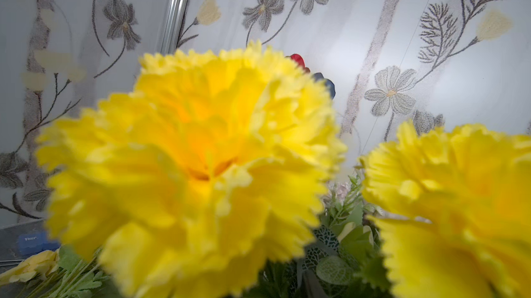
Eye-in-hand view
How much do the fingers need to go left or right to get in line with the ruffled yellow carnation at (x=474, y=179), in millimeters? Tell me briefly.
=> About 63 mm right, I think.
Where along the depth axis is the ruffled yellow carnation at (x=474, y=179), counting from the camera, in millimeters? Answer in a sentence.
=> The camera is 65 mm from the ruffled yellow carnation at (x=474, y=179).
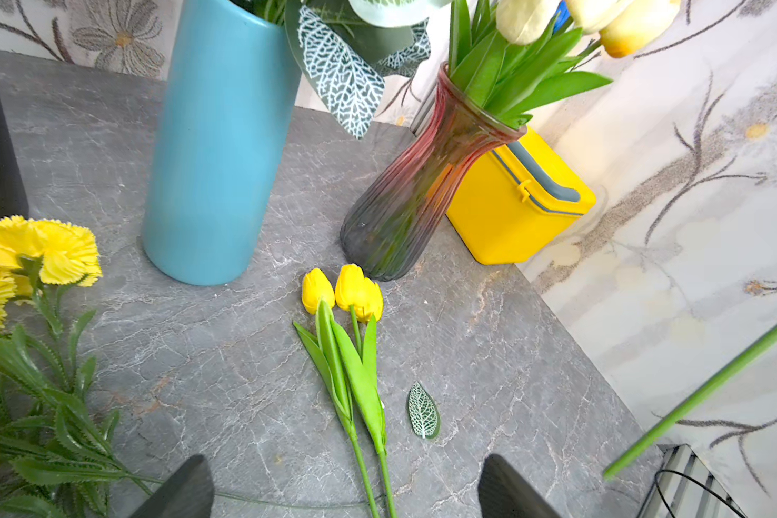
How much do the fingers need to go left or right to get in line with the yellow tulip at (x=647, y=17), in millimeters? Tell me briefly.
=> About 197 mm right, I think.
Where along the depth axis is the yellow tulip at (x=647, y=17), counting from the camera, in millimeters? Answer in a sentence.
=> The camera is 227 mm from the yellow tulip at (x=647, y=17).
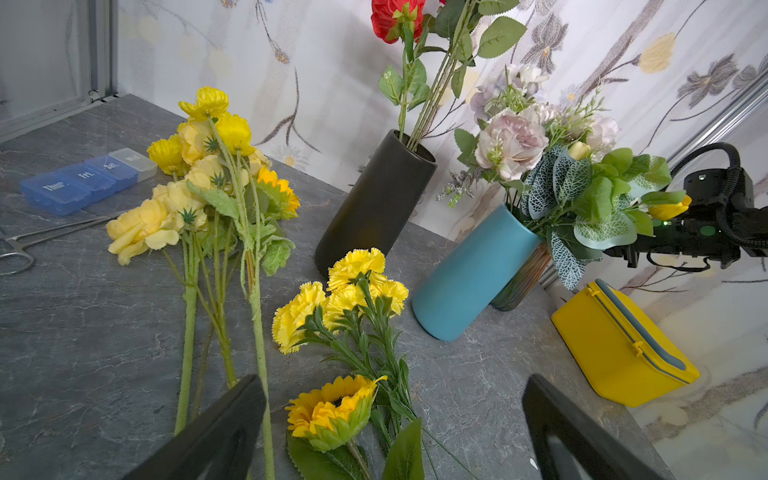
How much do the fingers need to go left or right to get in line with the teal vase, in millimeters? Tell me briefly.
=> About 105 mm right, I think.
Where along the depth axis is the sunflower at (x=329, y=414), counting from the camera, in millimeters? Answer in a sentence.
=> The camera is 214 mm from the sunflower at (x=329, y=414).
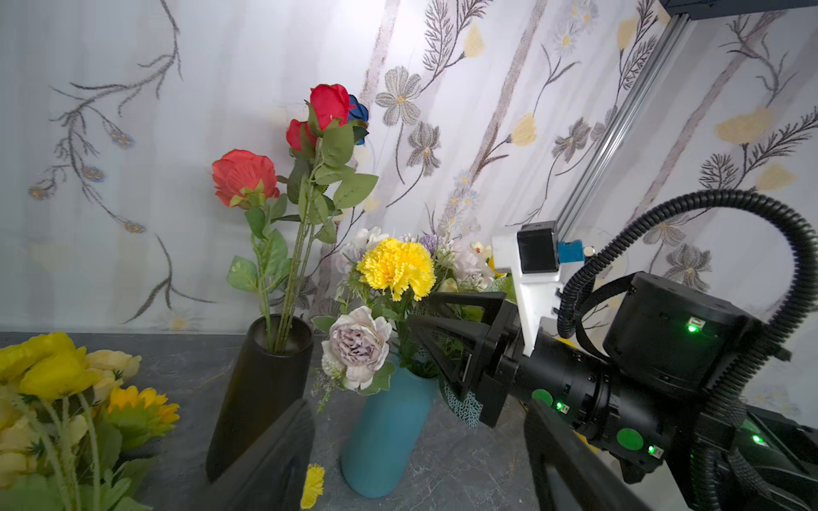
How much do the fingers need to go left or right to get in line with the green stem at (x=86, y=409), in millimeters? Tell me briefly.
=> About 351 mm left, I think.
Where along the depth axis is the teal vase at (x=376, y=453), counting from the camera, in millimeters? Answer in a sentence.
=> The camera is 381 mm from the teal vase.
